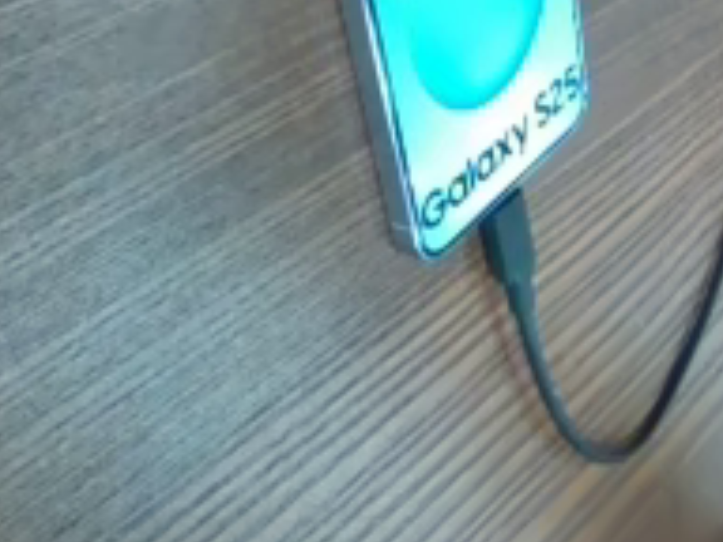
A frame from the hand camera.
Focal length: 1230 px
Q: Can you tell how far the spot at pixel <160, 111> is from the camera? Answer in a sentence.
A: The camera is separated from the spot at pixel <160, 111> by 20.9 centimetres.
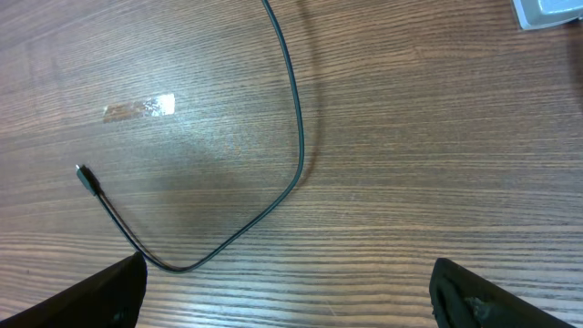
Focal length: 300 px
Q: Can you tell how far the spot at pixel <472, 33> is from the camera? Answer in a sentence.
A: The camera is separated from the spot at pixel <472, 33> by 20.2 centimetres.
